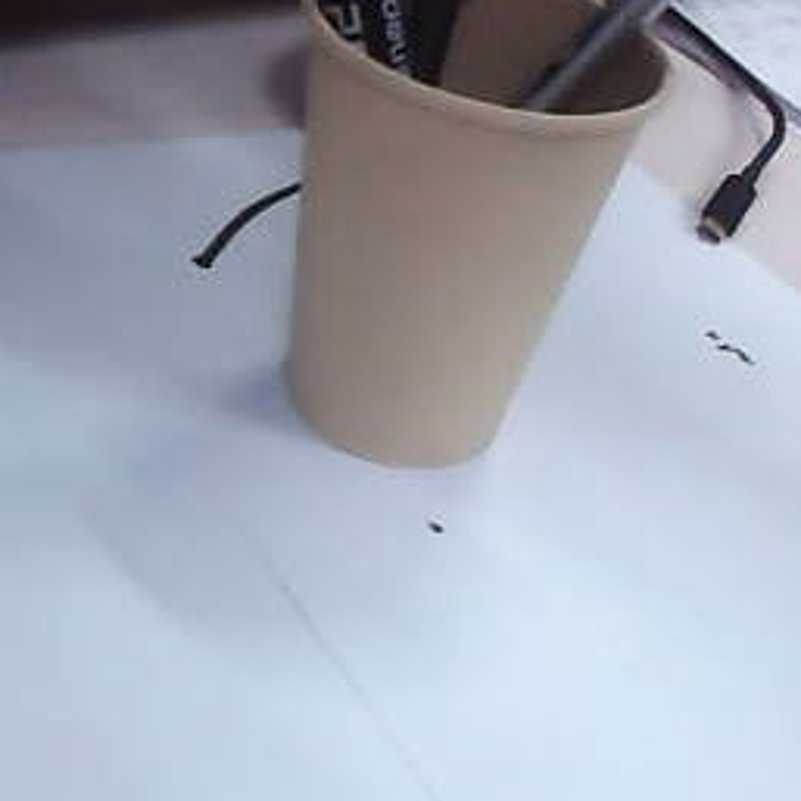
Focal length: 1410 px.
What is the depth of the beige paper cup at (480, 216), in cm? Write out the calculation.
Real size ~ 5.9 cm
Endpoints: (303, 209), (593, 222)
Apparent size = sqrt((593 - 303)**2 + (222 - 209)**2) = 290 px
Depth = focal length * real size / apparent size = 1410 * 5.9 / 290 = 28.7 cm
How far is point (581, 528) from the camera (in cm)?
31.9
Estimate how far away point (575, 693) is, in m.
0.279
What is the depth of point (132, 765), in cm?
24.4
